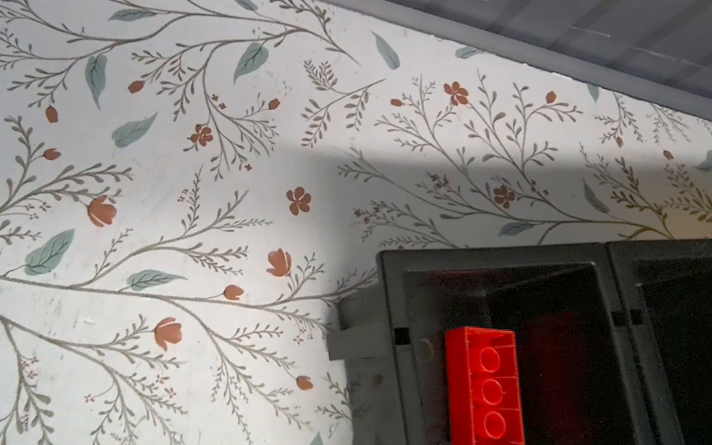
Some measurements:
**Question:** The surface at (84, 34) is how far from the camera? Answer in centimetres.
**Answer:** 25.6 centimetres.

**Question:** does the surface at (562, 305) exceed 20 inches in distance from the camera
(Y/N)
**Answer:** N.

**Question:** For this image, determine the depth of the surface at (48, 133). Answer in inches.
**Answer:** 9.1 inches.

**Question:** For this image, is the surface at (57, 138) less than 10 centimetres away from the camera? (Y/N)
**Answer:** N.

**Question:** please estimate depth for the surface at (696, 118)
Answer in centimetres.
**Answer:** 44.8 centimetres.

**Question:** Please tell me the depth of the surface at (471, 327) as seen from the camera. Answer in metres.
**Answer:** 0.276 metres.

